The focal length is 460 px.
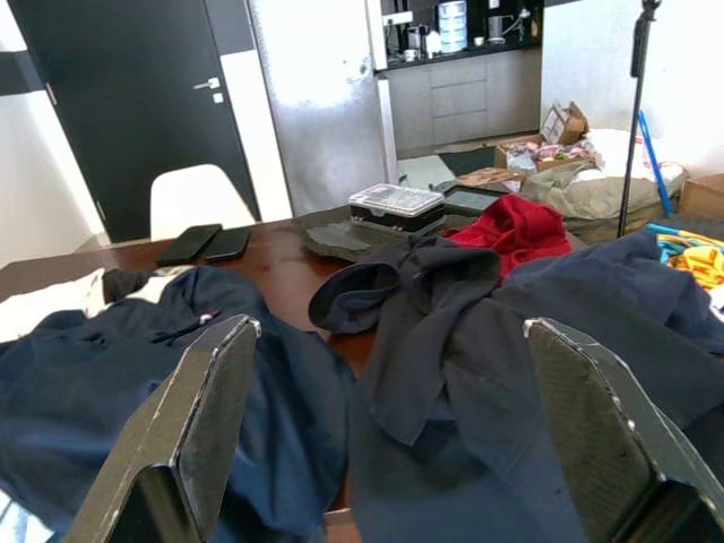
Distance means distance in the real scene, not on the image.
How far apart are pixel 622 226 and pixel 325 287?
1170mm

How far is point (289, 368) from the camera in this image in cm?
41.3

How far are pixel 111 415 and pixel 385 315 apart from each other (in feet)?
0.94

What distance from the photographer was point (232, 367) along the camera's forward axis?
3.65 inches

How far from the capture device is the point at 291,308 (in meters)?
0.61

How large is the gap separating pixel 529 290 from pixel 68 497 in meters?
0.34

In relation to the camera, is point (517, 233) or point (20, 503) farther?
point (517, 233)

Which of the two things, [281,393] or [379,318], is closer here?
[281,393]

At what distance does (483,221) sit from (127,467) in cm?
64.7

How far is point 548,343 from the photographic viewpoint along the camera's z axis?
10.0cm

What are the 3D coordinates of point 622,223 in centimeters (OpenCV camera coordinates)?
(75.6, -14.1, 136.0)

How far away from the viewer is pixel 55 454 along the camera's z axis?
23.5 centimetres

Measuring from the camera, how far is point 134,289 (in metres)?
0.51

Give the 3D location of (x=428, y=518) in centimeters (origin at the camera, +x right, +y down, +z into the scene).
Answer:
(4.1, 16.4, 30.6)

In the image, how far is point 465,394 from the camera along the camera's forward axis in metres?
0.34

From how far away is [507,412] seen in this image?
311 millimetres

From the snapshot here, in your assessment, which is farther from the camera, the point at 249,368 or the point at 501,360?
the point at 501,360

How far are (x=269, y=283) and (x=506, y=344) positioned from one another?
1.358 feet

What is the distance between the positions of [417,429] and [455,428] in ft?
0.09

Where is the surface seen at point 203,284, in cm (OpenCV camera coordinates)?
(-16.5, 1.4, 46.6)

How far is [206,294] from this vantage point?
45.7 cm

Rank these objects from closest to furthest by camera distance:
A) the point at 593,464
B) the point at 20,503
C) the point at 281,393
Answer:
the point at 593,464 < the point at 20,503 < the point at 281,393

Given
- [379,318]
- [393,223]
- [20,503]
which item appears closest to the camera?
[20,503]
